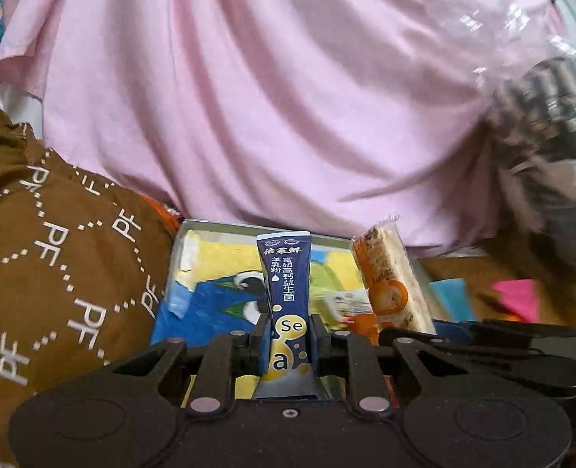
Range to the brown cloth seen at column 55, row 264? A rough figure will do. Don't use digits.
Sixteen centimetres
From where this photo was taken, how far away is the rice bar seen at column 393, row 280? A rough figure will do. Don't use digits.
Nineteen centimetres
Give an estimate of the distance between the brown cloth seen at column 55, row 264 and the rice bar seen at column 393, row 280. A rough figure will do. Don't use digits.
Twenty-five centimetres
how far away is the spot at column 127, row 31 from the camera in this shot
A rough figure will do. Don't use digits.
Twenty-four centimetres
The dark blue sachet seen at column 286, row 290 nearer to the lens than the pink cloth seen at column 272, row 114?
Yes
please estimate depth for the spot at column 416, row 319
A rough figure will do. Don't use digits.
Eighteen centimetres
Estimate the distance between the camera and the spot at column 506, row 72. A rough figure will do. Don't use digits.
Thirty-six centimetres
